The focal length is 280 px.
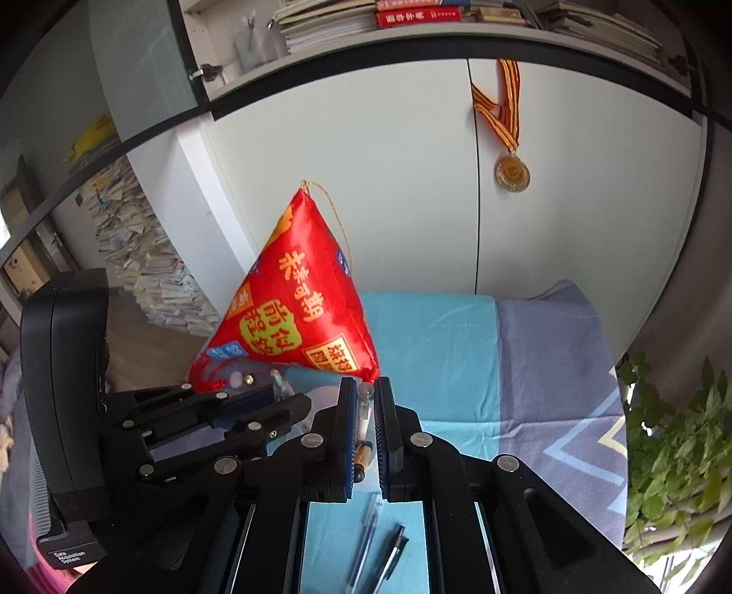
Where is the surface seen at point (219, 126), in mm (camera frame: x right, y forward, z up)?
(-297, 432, 384)

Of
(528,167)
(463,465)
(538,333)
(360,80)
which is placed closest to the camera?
(463,465)

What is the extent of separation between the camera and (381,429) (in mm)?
85

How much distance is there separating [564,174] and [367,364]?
0.45 m

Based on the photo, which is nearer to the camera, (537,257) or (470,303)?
(470,303)

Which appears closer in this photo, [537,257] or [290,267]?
[290,267]

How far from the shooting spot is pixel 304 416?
17.0cm

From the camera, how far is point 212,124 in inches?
16.99

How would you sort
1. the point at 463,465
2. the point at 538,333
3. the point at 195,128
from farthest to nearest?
the point at 195,128
the point at 538,333
the point at 463,465

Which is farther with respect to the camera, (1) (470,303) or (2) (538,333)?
(1) (470,303)

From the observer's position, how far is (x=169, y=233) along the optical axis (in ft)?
2.02

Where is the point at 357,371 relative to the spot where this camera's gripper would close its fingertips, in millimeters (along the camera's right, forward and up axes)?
(-8, 161, -25)

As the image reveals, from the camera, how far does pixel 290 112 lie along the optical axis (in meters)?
0.40

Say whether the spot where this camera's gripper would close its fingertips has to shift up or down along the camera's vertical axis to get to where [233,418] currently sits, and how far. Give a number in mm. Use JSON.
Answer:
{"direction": "down", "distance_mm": 26}

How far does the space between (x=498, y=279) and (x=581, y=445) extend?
16.75 inches

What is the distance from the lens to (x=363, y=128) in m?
0.40

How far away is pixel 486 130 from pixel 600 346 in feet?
1.17

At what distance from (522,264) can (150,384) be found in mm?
1562

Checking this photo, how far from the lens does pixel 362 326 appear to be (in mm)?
293

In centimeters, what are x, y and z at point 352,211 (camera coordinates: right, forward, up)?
(-2.1, 53.2, 19.9)

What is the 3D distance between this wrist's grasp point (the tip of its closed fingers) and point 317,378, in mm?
206

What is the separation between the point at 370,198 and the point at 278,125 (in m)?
0.23

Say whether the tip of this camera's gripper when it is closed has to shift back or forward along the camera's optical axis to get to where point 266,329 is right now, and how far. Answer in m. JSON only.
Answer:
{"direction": "forward", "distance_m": 0.134}

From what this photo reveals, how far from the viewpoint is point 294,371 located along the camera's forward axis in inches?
13.21

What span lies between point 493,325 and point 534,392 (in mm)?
102

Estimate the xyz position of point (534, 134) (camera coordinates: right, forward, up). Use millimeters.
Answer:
(272, 321, 283)

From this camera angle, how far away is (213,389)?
33.5 centimetres
